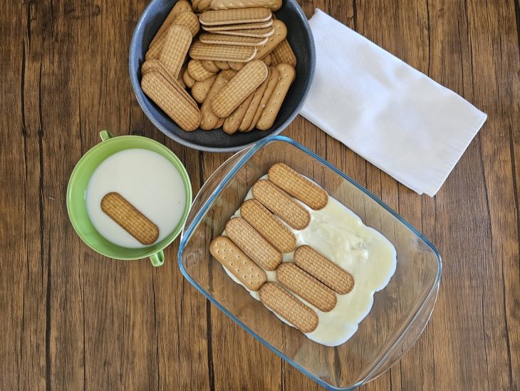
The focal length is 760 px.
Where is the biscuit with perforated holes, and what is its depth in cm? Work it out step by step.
Position in the image: (238, 262)
Edges: (213, 240), (261, 285)
Size in pixels = sqrt((261 - 213)^2 + (285 - 240)^2) = 66 px
Real size ≈ 7.3 cm
Depth = focal length * real size / size in pixels = 760 * 7.3 / 66 = 84.1 cm
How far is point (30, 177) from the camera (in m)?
0.891
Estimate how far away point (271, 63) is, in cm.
86.4
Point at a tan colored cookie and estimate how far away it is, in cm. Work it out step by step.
Position in the image: (235, 16)
Edges: (199, 18), (271, 13)
Size in pixels = sqrt((271 - 199)^2 + (18 - 13)^2) = 72 px
Real size ≈ 7.8 cm
Depth = focal length * real size / size in pixels = 760 * 7.8 / 72 = 82.3 cm
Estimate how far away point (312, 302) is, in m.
0.827
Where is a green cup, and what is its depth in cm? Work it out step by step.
Position in the image: (81, 193)
Edges: (107, 130), (127, 259)
Size in pixels = sqrt((127 - 107)^2 + (259 - 130)^2) = 131 px
Real size ≈ 14.4 cm
Depth = focal length * real size / size in pixels = 760 * 14.4 / 131 = 83.5 cm
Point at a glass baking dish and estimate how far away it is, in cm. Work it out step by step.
Position in the image: (285, 339)
Edges: (204, 187), (413, 343)
Size in pixels = sqrt((413 - 204)^2 + (343 - 187)^2) = 261 px
Real size ≈ 28.8 cm
Depth = focal length * real size / size in pixels = 760 * 28.8 / 261 = 83.9 cm
